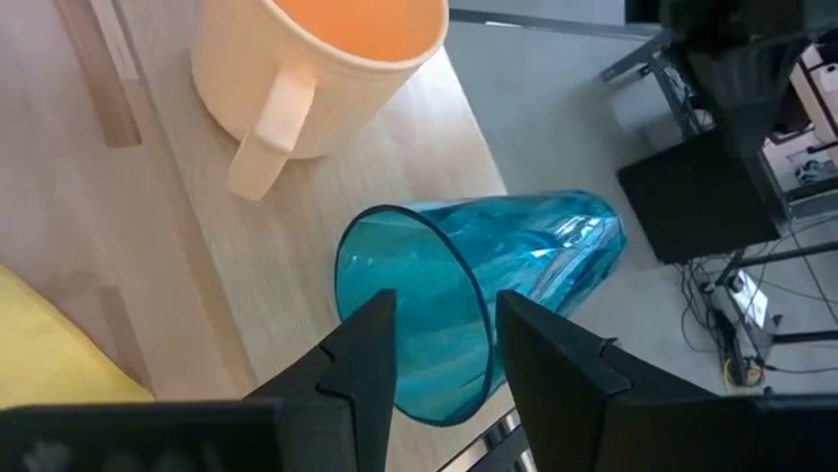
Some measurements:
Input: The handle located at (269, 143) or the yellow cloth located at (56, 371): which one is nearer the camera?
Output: handle
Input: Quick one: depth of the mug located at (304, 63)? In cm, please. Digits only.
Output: 14
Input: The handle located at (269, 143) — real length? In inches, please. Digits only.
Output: 2
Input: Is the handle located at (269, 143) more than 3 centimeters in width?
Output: No
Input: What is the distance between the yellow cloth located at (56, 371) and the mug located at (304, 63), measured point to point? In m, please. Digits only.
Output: 0.24
